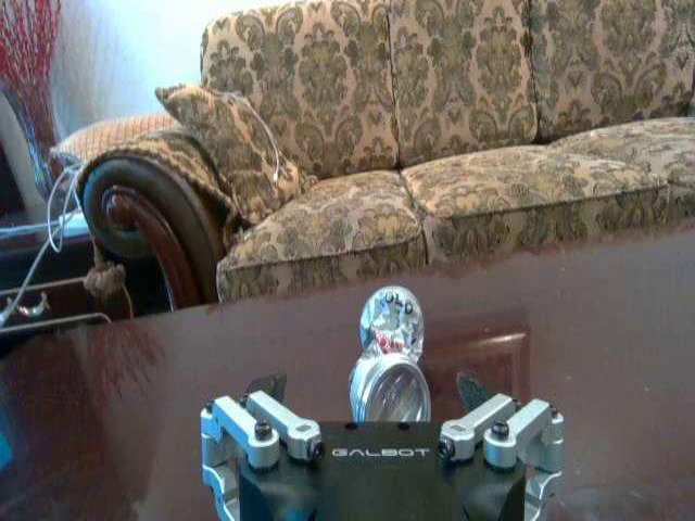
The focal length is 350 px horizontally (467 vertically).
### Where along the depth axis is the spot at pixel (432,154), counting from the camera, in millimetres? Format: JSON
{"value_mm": 1319}

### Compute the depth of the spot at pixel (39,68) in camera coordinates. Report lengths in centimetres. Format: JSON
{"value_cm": 149.2}

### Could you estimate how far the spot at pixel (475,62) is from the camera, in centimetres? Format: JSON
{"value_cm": 129.8}

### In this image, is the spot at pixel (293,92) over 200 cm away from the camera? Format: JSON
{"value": false}

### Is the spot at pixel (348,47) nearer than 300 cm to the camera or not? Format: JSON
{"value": true}

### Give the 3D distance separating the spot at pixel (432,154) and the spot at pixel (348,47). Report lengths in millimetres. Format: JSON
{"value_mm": 439}

